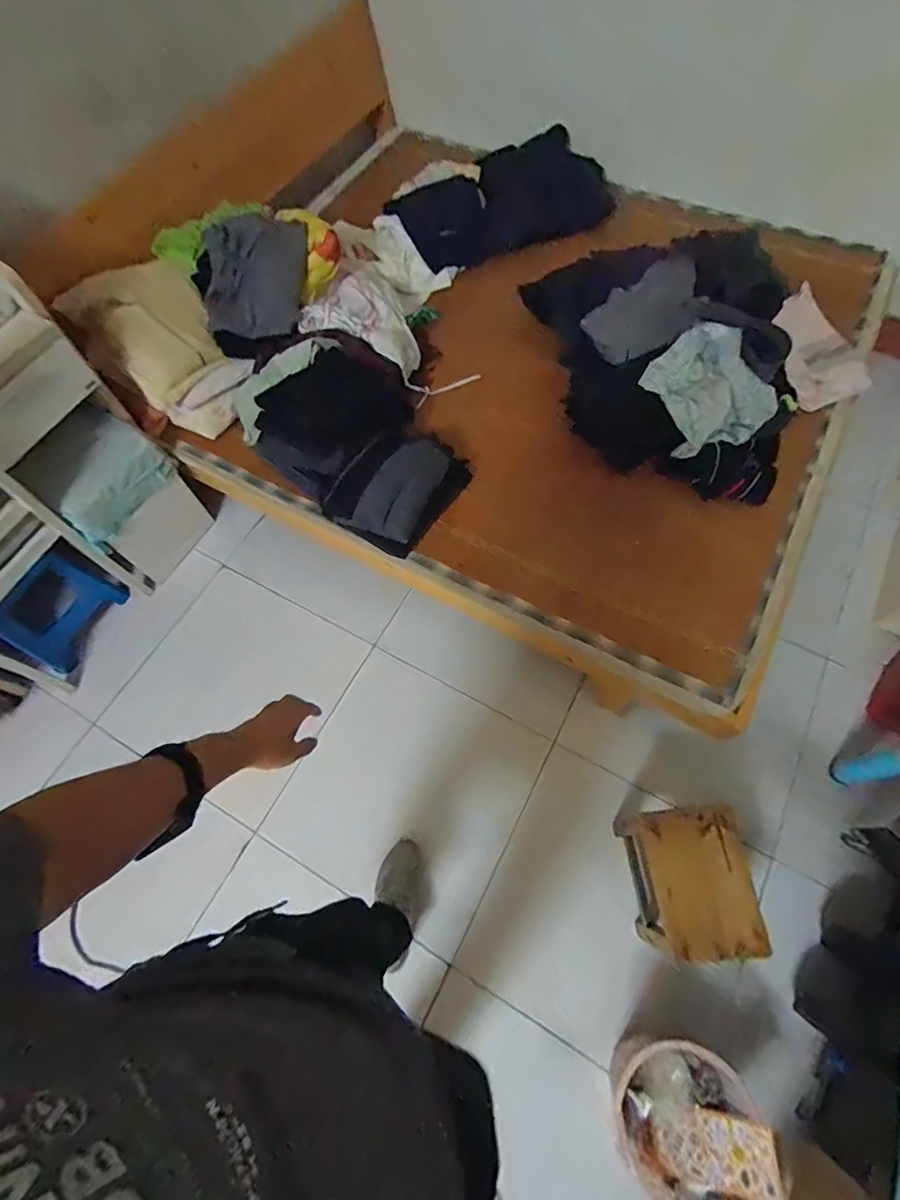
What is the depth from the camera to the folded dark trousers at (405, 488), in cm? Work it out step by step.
Edge pixels: (439, 439), (356, 537)
Actual size across the line of sight ≈ 33.7 cm
Size in pixels = √((439 − 356)² + (537 − 439)²) = 128 px
Focal length ≈ 530 px
Distance from the camera = focal length × actual size / size in pixels = 530 × 33.7 / 128 = 139.5 cm
